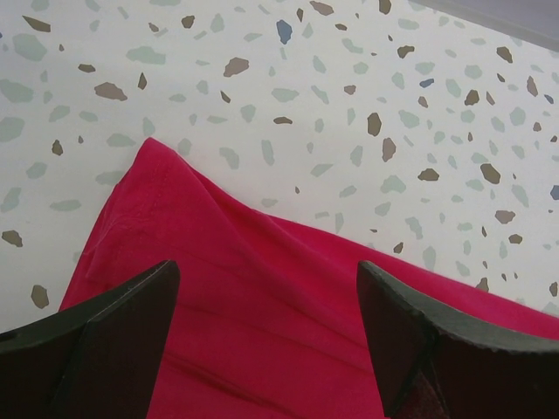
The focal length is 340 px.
What's the sideways correction so the jaws line up with the red shirt seen at [262, 305]?
Answer: left 0.6 cm
How much farther forward along the tool axis is the red shirt seen at [262, 305] than the fingertips?
A. 2.0 cm
B. 5.8 cm
C. 3.4 cm
Answer: A
